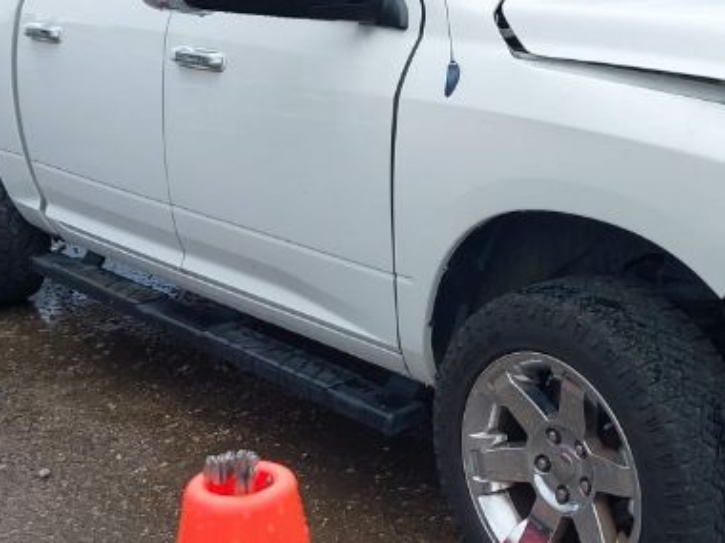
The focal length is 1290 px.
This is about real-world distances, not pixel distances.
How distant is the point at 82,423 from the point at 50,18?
4.58ft

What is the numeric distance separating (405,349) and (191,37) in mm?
1199

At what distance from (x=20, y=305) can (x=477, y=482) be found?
325 cm

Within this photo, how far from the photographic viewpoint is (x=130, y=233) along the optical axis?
14.5ft

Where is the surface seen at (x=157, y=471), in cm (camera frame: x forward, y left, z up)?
(409, 61, -61)

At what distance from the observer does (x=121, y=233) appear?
4.47 metres

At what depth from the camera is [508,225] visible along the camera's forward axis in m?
3.10

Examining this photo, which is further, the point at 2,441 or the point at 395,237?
the point at 2,441

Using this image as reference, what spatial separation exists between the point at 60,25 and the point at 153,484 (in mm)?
1619

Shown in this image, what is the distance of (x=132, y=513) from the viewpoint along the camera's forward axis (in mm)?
3819

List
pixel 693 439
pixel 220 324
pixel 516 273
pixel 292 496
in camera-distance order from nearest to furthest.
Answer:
pixel 292 496, pixel 693 439, pixel 516 273, pixel 220 324

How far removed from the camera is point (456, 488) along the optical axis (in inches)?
124

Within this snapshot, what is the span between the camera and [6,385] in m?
4.91

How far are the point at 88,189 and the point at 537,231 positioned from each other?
1972 millimetres

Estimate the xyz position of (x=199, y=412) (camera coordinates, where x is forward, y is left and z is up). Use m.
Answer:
(4.56, 0.55, -0.48)

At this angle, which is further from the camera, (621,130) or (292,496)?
(621,130)

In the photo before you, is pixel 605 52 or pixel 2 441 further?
pixel 2 441

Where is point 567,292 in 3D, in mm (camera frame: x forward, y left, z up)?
(2819, -452, -47)

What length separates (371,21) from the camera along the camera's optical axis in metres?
3.23

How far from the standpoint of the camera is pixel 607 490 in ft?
9.15

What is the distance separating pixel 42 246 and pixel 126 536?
82.5 inches

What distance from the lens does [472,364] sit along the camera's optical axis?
3.00 meters

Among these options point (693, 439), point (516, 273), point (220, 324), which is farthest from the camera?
point (220, 324)
